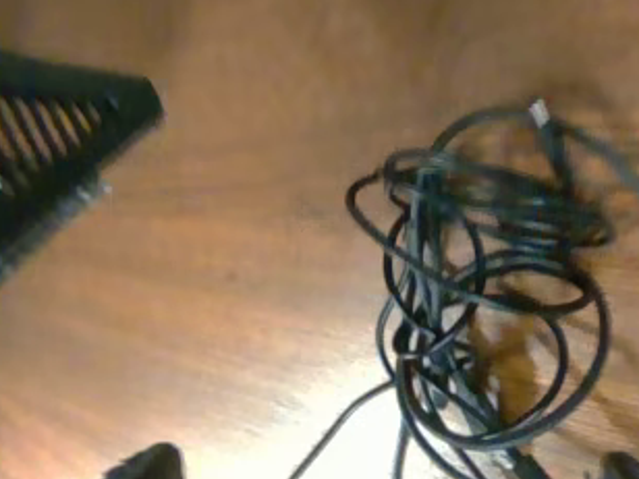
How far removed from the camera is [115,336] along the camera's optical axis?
52.9cm

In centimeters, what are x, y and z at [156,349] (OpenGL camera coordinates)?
(-11.1, -7.6, -48.3)

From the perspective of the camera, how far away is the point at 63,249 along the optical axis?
583mm

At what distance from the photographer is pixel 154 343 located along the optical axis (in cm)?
48.4

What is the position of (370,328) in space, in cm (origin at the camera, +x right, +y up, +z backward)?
(2.6, -4.3, -32.7)

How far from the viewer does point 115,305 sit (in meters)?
0.524

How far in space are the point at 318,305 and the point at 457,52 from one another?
0.488 ft

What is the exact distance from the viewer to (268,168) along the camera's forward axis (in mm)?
371

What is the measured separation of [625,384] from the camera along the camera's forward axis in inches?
9.20

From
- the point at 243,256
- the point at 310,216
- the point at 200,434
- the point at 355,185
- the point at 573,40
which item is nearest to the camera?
the point at 573,40

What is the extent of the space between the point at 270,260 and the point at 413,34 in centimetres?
15.1

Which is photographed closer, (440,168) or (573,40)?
(573,40)

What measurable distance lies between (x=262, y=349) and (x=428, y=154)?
165mm

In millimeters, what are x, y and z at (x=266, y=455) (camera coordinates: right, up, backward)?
(-30, -127, -403)

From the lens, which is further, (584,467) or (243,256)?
(243,256)

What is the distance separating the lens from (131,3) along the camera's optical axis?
0.458m

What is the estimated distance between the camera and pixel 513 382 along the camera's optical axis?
0.269 meters

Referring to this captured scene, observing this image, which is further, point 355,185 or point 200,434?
point 200,434

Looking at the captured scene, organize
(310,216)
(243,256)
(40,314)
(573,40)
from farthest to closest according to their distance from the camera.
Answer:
(40,314) → (243,256) → (310,216) → (573,40)

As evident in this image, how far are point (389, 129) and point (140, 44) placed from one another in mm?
227

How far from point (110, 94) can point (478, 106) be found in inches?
5.46

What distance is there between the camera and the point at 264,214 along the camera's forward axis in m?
0.377

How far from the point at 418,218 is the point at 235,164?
5.74 inches
